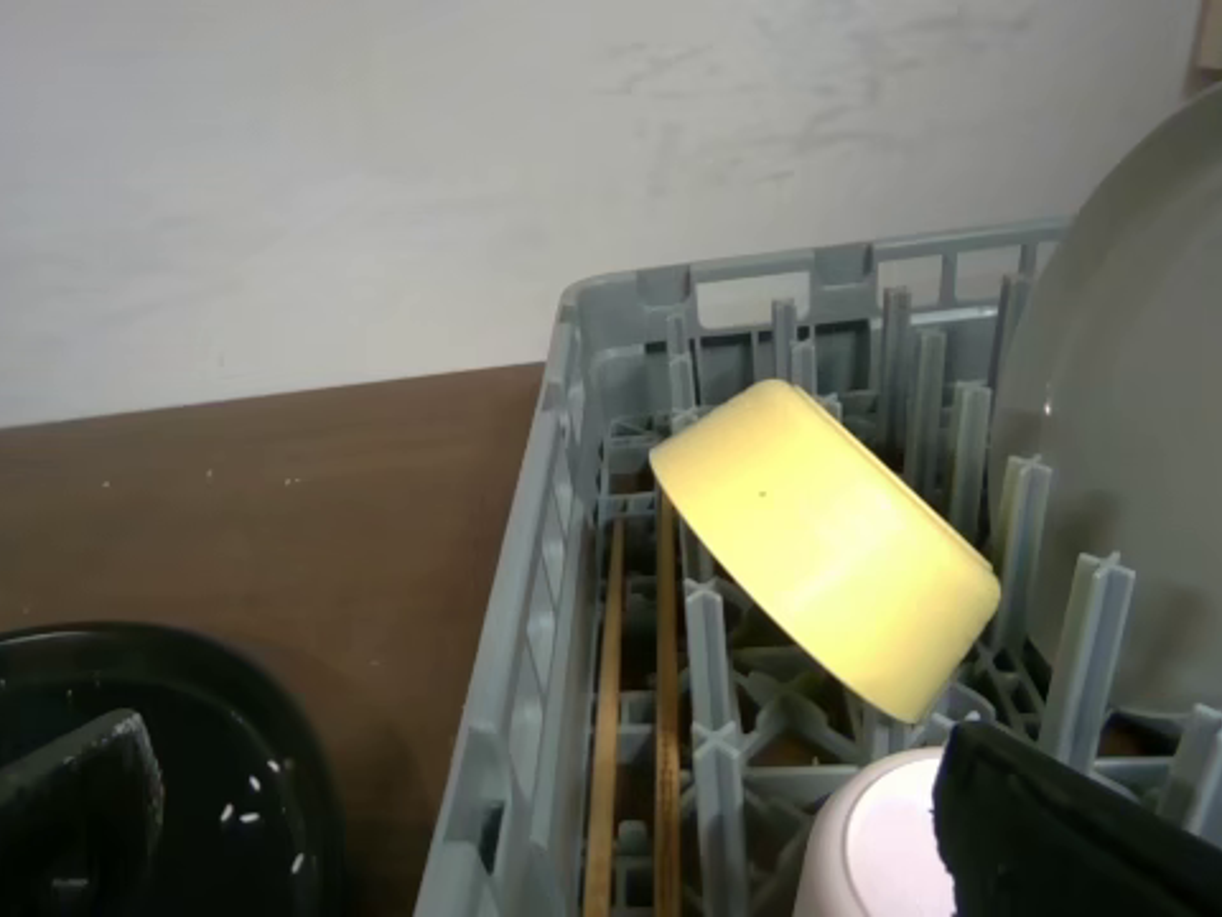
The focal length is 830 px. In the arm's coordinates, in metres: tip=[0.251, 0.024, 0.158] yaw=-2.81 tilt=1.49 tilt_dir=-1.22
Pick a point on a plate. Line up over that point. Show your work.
Plate: at (1179, 393)
Spot straight below the gripper: below the picture
Error right in the picture ≈ 0.202 m
Error up in the picture ≈ 0.186 m
Picture right, in the arm's axes = (cos(yaw), sin(yaw)) = (cos(-2.81), sin(-2.81)) = (-0.946, -0.326)
Picture up, in the arm's axes = (-sin(yaw), cos(yaw)) = (0.326, -0.946)
Move = error right × picture right + error up × picture up = 0.202 × (-0.946, -0.326) + 0.186 × (0.326, -0.946) = (-0.130, -0.242) m
Goal = tip + move = (0.251, 0.024) + (-0.130, -0.242) = (0.121, -0.218) m
Distance to move = √((-0.130)² + (-0.242)²) = 0.275 m
Lined up before moving (within 0.02 m)? 0.275 ≥ 0.02, so no
